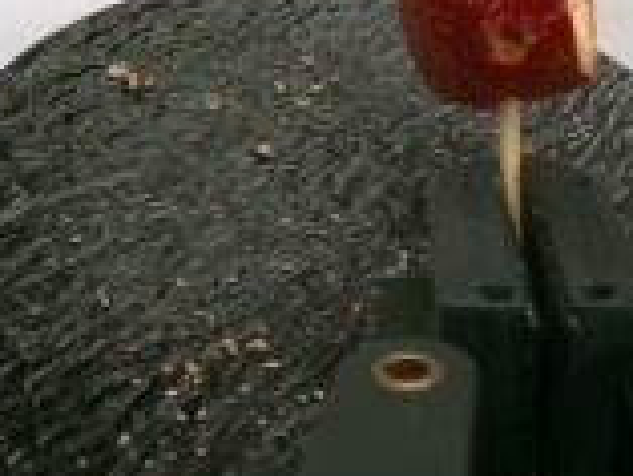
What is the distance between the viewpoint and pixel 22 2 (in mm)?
290

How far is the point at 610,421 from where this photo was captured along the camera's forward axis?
7.6 cm

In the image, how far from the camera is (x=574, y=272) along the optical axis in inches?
3.13

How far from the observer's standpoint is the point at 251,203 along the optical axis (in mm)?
224

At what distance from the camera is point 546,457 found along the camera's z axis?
0.082 m

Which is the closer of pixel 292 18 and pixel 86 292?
pixel 86 292

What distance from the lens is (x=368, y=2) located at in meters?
0.280

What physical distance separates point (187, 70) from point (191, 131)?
0.91 inches

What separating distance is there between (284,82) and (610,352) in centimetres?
19.3

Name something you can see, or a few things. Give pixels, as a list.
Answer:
- skewer (505, 155)

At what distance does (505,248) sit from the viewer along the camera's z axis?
86 millimetres

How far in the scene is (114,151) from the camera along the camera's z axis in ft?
0.738

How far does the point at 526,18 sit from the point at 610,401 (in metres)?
0.039

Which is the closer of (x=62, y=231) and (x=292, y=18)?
(x=62, y=231)

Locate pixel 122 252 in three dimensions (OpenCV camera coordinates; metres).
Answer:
(-0.043, 0.003, 0.205)

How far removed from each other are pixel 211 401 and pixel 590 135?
140 millimetres

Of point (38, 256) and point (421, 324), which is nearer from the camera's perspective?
point (421, 324)

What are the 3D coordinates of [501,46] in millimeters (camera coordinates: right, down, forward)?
(19, -20, 88)
